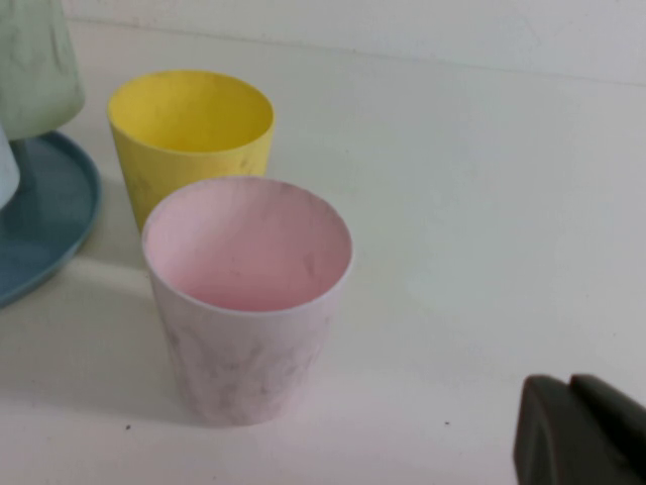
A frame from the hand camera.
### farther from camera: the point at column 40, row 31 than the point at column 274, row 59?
nope

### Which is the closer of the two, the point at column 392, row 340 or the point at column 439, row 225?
the point at column 392, row 340

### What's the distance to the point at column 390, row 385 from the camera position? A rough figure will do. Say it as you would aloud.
two hundred seventy-seven millimetres

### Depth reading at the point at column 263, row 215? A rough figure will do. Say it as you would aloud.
two hundred forty-eight millimetres

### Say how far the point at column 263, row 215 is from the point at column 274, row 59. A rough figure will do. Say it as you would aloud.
two hundred ninety-eight millimetres

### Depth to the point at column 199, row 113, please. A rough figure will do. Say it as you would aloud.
three hundred twelve millimetres

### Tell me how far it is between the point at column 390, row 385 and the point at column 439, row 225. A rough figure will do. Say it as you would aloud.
one hundred twenty-eight millimetres

